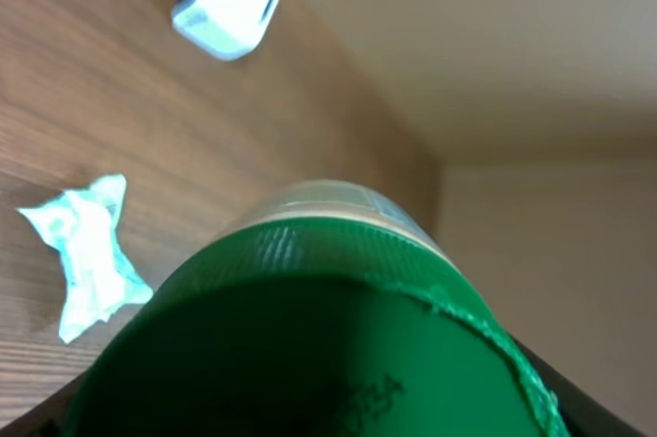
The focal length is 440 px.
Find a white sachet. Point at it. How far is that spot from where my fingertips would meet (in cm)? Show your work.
Where the fingertips would meet: at (318, 350), depth ~ 9.5 cm
White sachet: at (75, 220), depth ~ 33.0 cm
Forward = object depth - fingertip depth = 33.0 - 9.5 = 23.5 cm
Right of the fingertips ~ -18.8 cm
Down from the fingertips ~ -1.6 cm
Straight-line distance = sqrt(forward**2 + right**2 + down**2) = sqrt(23.5**2 + (-18.8)**2 + (-1.6)**2) = 30.1 cm
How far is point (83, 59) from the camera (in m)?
0.37
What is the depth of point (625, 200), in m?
0.70
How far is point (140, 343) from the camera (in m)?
0.06
